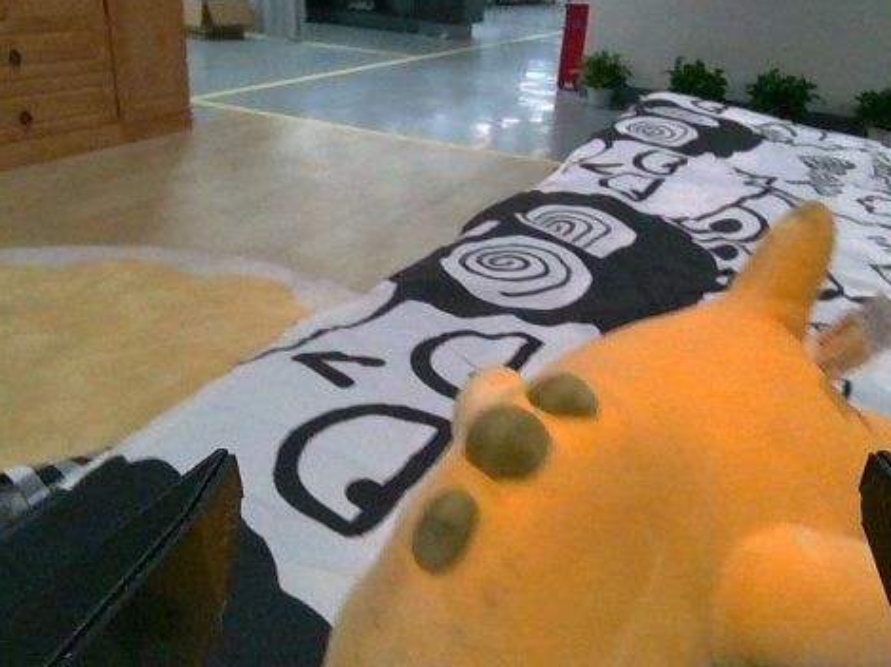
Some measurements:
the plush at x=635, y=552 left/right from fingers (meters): 0.03 to the right
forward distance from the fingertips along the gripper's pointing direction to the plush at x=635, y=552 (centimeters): 7
